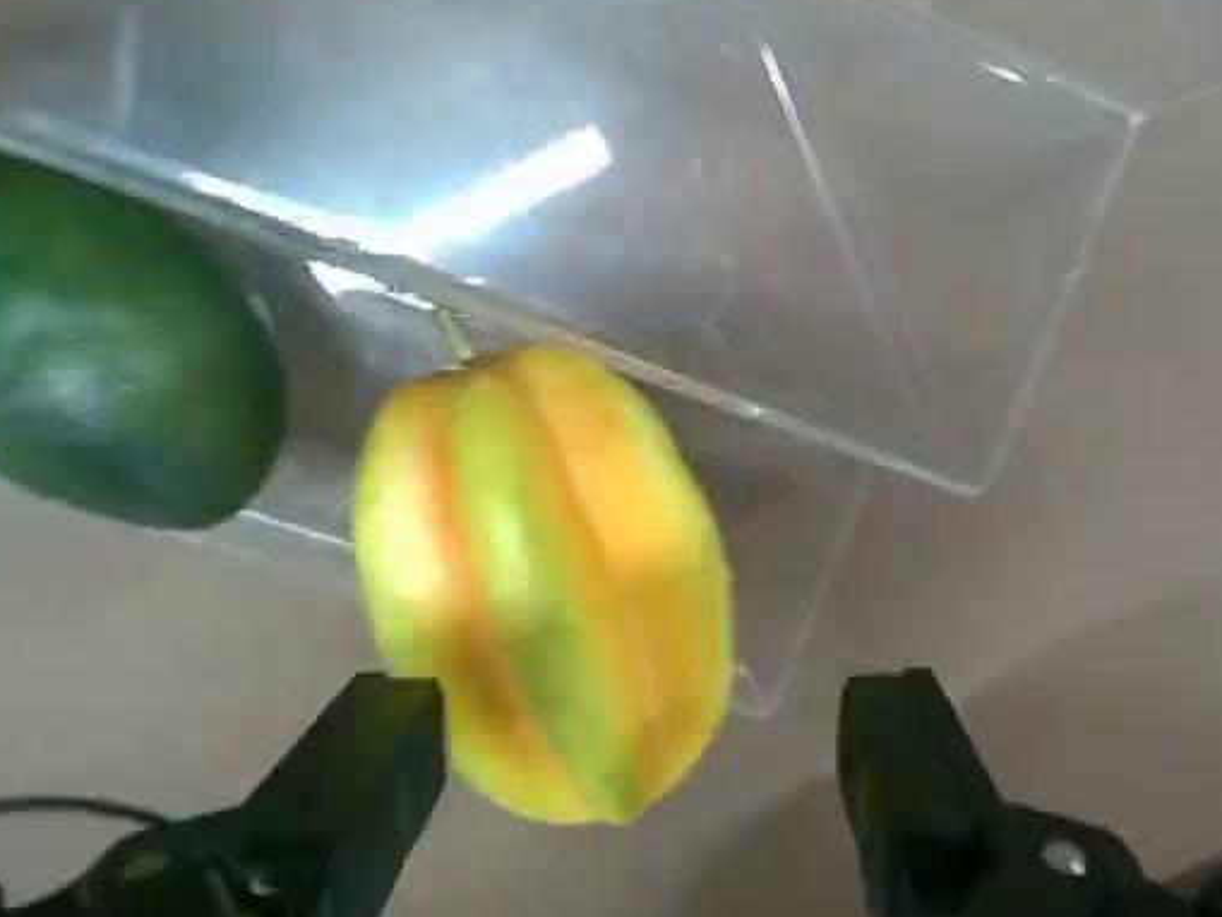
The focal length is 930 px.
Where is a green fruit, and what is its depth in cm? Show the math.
Pixel: (106, 366)
Edge pixels: (39, 494), (136, 202)
Apparent size = √((136 − 39)² + (494 − 202)²) = 308 px
Real size ≈ 5.8 cm
Distance = focal length × real size ÷ apparent size = 930 × 5.8 ÷ 308 = 17.5 cm
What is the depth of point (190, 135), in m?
0.236
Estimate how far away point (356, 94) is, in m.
0.239
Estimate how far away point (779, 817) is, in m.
0.284
